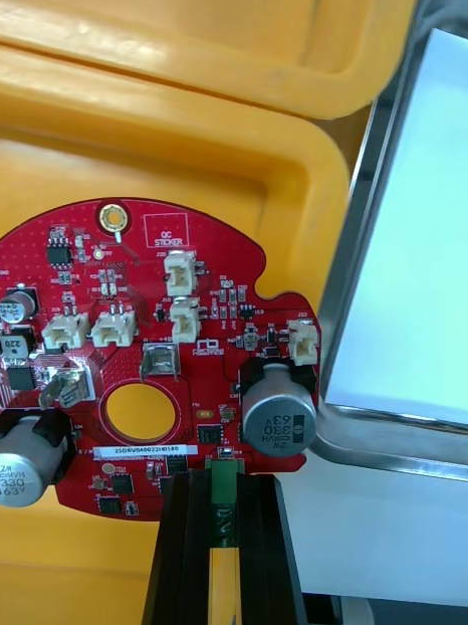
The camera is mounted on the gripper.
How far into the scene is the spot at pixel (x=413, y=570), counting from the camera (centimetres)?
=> 29.8 centimetres.
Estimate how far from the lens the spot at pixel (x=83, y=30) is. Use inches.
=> I'd say 4.9 inches.
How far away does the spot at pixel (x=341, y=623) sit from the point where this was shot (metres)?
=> Approximately 0.304 metres.
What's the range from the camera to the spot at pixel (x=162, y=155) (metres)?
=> The spot at pixel (x=162, y=155) sits about 0.186 metres away.
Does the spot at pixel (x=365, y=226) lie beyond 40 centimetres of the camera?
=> no
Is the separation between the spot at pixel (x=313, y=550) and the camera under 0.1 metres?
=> no
